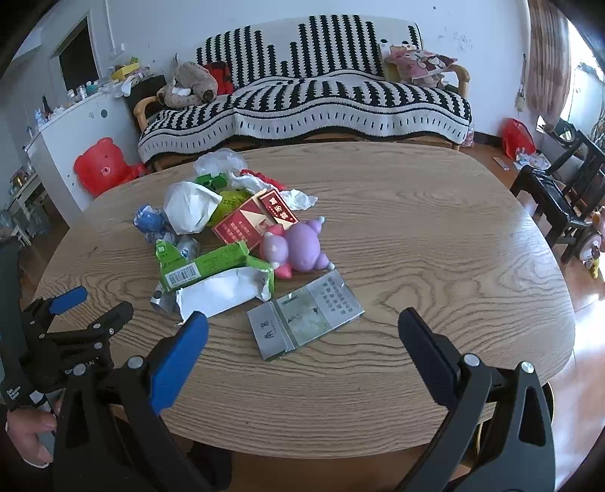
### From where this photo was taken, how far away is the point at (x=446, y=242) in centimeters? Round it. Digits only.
26

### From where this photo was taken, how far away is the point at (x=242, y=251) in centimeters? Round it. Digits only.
23

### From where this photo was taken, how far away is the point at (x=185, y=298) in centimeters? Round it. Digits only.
21

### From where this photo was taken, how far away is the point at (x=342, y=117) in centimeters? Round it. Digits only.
82

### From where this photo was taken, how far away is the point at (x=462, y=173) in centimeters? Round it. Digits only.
37

